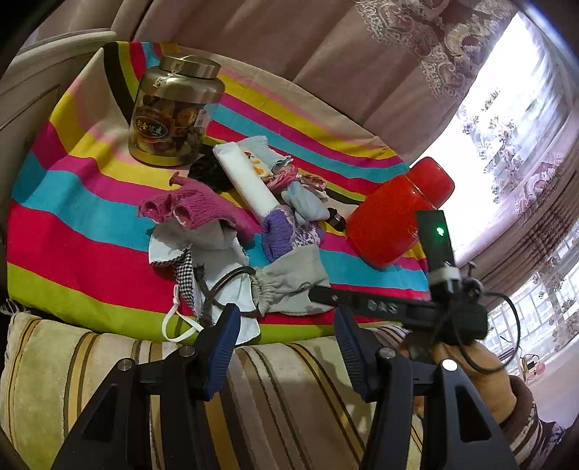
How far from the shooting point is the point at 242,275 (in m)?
0.236

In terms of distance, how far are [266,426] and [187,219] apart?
0.517ft

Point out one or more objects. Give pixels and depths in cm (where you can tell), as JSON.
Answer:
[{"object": "white roll", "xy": [246, 177], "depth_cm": 30.0}, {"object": "grey drawstring pouch", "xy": [293, 282], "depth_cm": 27.0}, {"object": "pink knitted glove", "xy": [195, 210], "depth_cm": 16.4}, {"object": "white face mask", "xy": [232, 289], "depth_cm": 22.5}, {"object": "red jar", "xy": [391, 217], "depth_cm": 35.6}, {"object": "striped cloth", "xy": [72, 235]}]

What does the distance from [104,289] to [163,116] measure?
23.1 cm

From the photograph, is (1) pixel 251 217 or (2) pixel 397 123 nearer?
(1) pixel 251 217

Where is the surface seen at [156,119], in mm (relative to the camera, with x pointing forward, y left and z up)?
(231, 177, 178)

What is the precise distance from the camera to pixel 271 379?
14.1 centimetres

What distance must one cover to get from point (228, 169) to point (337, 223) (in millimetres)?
229

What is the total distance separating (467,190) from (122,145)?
1464 millimetres

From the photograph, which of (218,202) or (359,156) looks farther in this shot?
(359,156)

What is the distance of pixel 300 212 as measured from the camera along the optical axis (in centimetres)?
30.1

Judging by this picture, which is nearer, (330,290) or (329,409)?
(329,409)

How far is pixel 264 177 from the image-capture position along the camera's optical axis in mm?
344

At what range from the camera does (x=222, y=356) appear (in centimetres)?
8.3

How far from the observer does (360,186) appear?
65.0 centimetres

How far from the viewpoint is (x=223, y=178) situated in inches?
12.36

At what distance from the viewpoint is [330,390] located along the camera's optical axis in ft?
0.490

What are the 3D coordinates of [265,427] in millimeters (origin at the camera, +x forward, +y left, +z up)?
(107, 13, -113)
